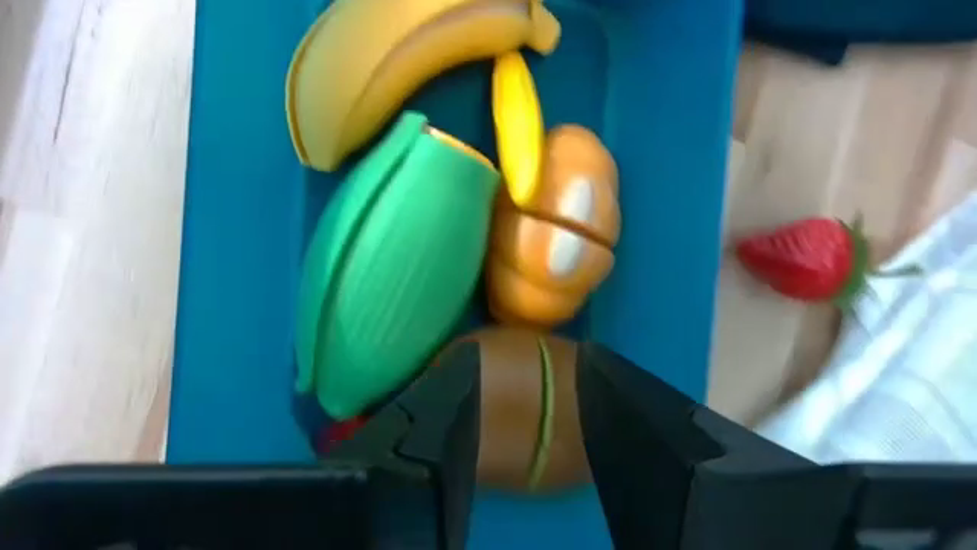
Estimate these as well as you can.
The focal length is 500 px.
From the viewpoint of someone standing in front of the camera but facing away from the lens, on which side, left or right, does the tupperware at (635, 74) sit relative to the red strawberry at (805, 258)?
left

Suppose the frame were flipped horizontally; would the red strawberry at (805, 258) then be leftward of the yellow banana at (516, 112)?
yes

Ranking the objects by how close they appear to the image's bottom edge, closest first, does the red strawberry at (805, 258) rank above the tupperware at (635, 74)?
yes

